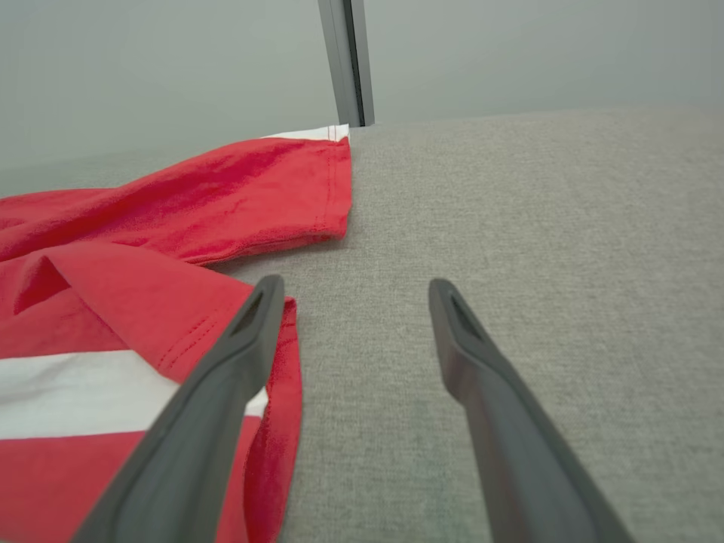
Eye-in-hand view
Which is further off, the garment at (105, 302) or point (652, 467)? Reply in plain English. Comparing how far the garment at (105, 302) and point (652, 467) are from the camera, the farther is the garment at (105, 302).
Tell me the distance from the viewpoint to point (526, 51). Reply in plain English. Along the camera's viewing axis, point (526, 51) is 53.3 centimeters out.
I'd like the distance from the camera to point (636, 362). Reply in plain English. Point (636, 362) appears at a camera distance of 14.3 centimeters.
